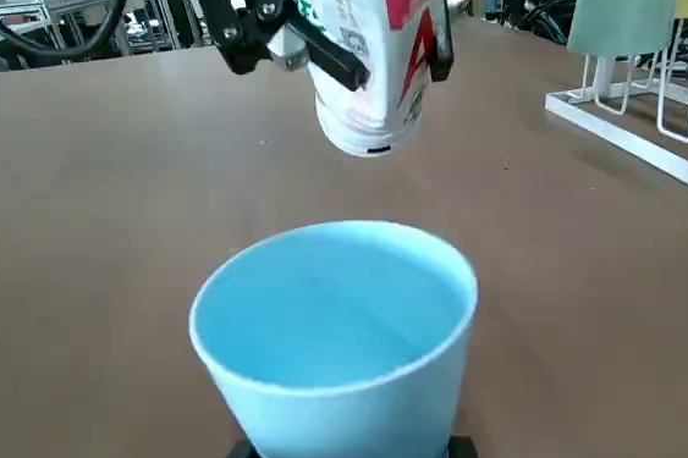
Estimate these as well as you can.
### Is the bottle @ column 372, row 67 left or right of the gripper, and by how much?
Right: 0.4 centimetres.

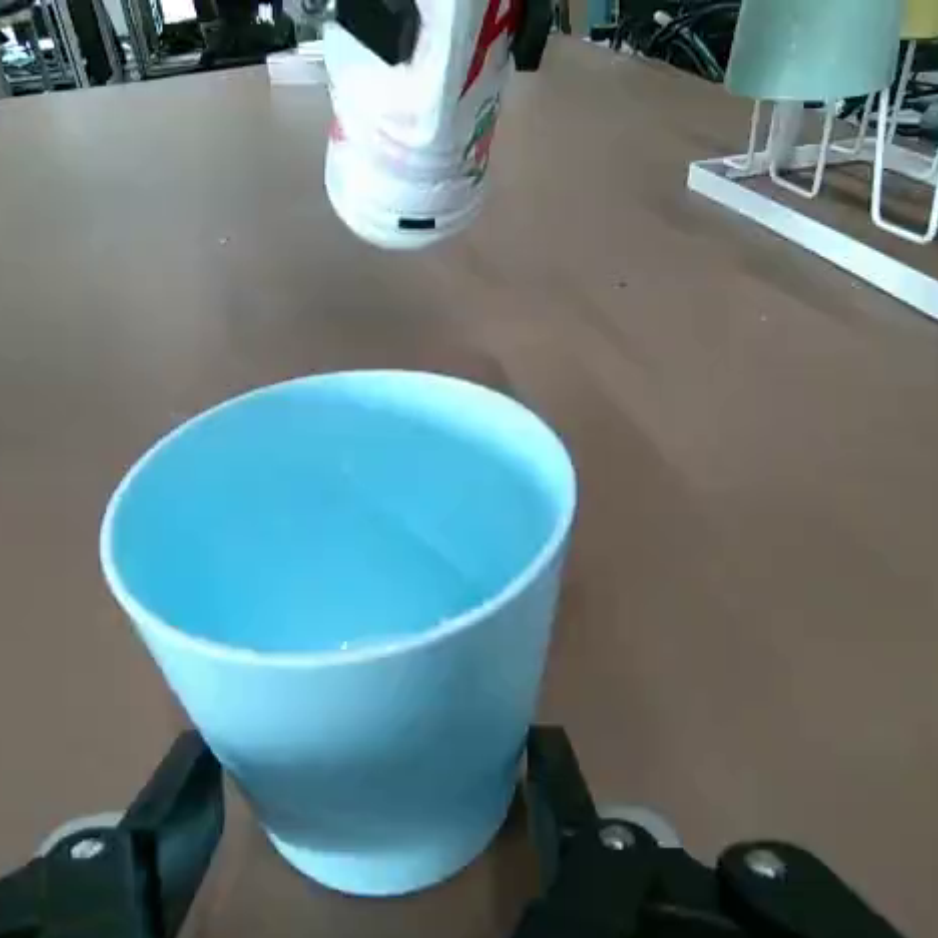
### Is the cup @ column 349, row 620 left or right of the gripper, and by how much?
Left: 0.8 centimetres.

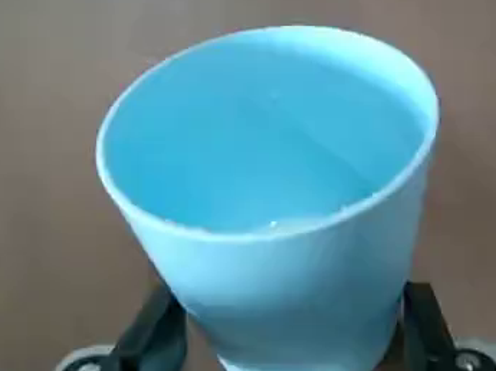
### Is the cup @ column 275, row 193 left or right of the gripper, and by how much?
Left: 0.9 centimetres.

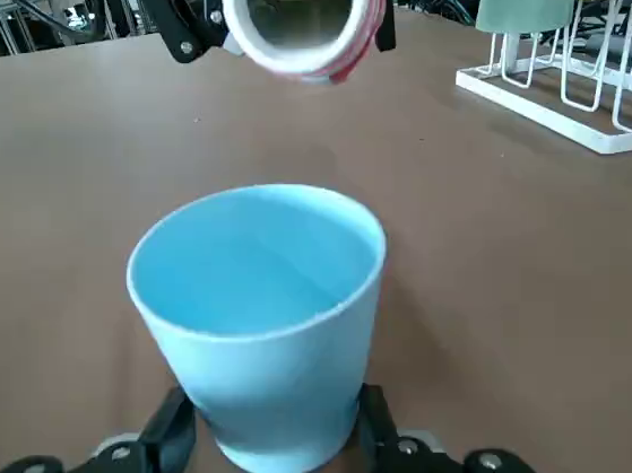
### Is the cup @ column 263, row 316 left or right of the gripper, and by how much?
Left: 0.8 centimetres.

